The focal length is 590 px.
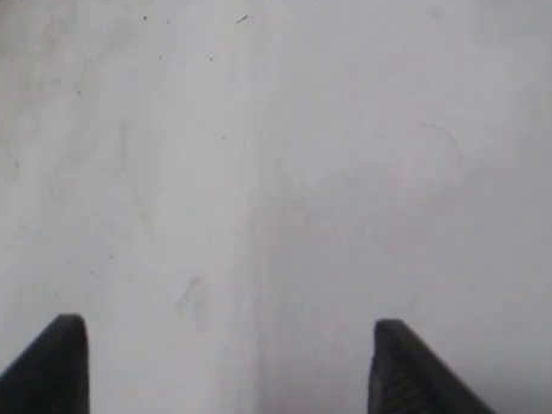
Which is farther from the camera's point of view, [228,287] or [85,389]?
[228,287]

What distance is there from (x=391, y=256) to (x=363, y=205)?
1.7 cm

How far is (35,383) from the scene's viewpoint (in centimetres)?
9.2

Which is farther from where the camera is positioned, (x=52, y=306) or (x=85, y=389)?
(x=52, y=306)

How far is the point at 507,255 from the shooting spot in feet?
0.525

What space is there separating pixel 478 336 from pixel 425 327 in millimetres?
13

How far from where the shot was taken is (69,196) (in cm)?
21.0

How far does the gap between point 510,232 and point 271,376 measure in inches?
2.91

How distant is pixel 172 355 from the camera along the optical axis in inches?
6.94

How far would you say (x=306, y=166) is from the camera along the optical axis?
0.182 metres

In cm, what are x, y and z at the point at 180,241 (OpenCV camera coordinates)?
(-3.0, 1.1, 18.8)

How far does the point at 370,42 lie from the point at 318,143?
37 millimetres

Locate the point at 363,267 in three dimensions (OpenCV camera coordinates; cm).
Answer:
(2.4, 1.6, 16.7)

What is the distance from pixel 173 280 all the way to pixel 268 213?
3.6 centimetres

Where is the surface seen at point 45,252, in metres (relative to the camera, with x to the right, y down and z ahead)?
(-0.080, 0.016, 0.203)

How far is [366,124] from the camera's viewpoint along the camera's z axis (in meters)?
0.179

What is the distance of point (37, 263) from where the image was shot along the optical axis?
0.202 metres

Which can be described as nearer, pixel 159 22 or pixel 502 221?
pixel 502 221

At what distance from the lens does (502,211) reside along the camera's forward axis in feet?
0.528

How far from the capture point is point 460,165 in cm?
16.7

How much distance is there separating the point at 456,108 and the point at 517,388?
0.075 m
